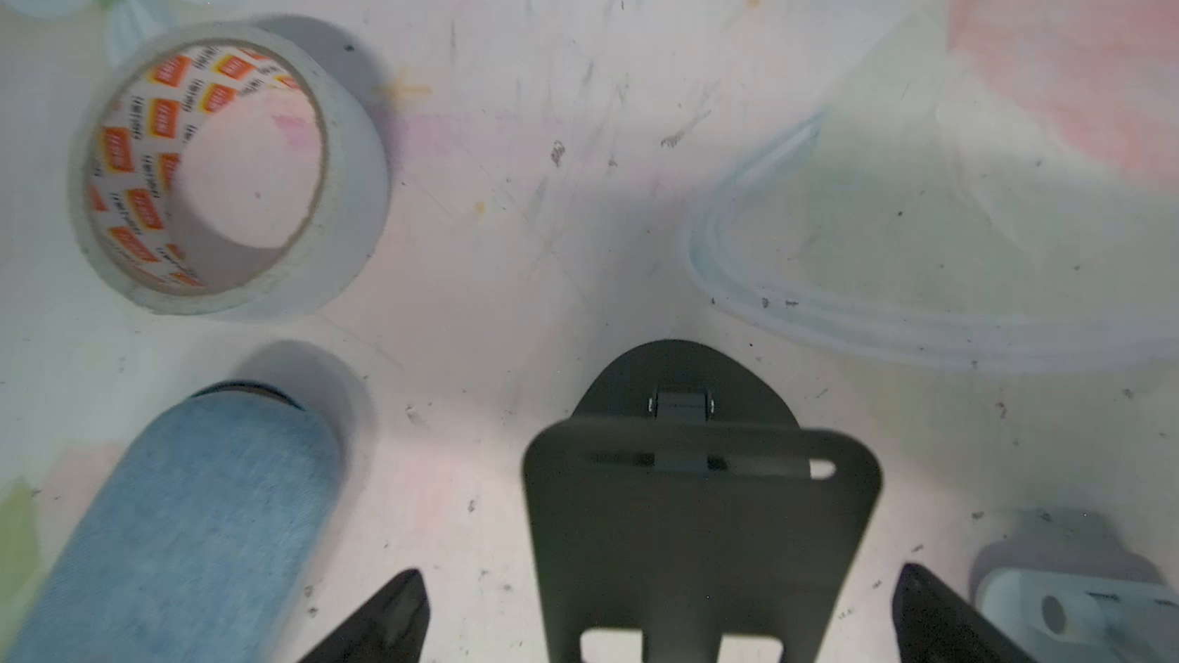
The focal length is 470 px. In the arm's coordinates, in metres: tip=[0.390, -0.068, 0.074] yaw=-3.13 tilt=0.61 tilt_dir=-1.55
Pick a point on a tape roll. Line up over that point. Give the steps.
Tape roll: at (226, 168)
Where the gripper would land: (652, 589)
Offset right in the image ≈ -0.160 m
Offset up in the image ≈ 0.115 m
Image right, in the arm's axes = (cos(yaw), sin(yaw)) = (cos(-3.13), sin(-3.13)) = (-1.000, -0.012)
Image up, in the arm's axes = (-sin(yaw), cos(yaw)) = (0.012, -1.000)
Move = offset right × image right + offset up × image up = -0.160 × (-1.000, -0.012) + 0.115 × (0.012, -1.000) = (0.161, -0.113) m
New position = tip + move = (0.390, -0.068) + (0.161, -0.113) = (0.551, -0.181) m
Distance to move = √(0.161² + (-0.113)²) = 0.197 m
Lined up to begin with (within 0.02 m)? 0.197 ≥ 0.02, so no
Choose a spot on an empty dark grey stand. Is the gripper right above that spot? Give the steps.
Empty dark grey stand: at (694, 511)
Where the gripper would land: (652, 589)
Offset right in the image ≈ 0.007 m
Offset up in the image ≈ 0.018 m
Image right, in the arm's axes = (cos(yaw), sin(yaw)) = (cos(-3.13), sin(-3.13)) = (-1.000, -0.012)
Image up, in the arm's axes = (-sin(yaw), cos(yaw)) = (0.012, -1.000)
Move = offset right × image right + offset up × image up = 0.007 × (-1.000, -0.012) + 0.018 × (0.012, -1.000) = (-0.007, -0.018) m
New position = tip + move = (0.390, -0.068) + (-0.007, -0.018) = (0.383, -0.086) m
Distance to move = √((-0.007)² + (-0.018)²) = 0.019 m
Lined up (within 0.02 m)? 0.019 < 0.02, so yes
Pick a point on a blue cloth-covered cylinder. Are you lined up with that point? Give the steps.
Blue cloth-covered cylinder: at (175, 547)
Where the gripper would land: (652, 589)
Offset right in the image ≈ -0.135 m
Offset up in the image ≈ -0.003 m
Image right, in the arm's axes = (cos(yaw), sin(yaw)) = (cos(-3.13), sin(-3.13)) = (-1.000, -0.012)
Image up, in the arm's axes = (-sin(yaw), cos(yaw)) = (0.012, -1.000)
Move = offset right × image right + offset up × image up = -0.135 × (-1.000, -0.012) + (-0.003) × (0.012, -1.000) = (0.135, 0.005) m
New position = tip + move = (0.390, -0.068) + (0.135, 0.005) = (0.525, -0.063) m
Distance to move = √(0.135² + 0.005²) = 0.135 m
Lined up (within 0.02 m)? 0.135 ≥ 0.02, so no
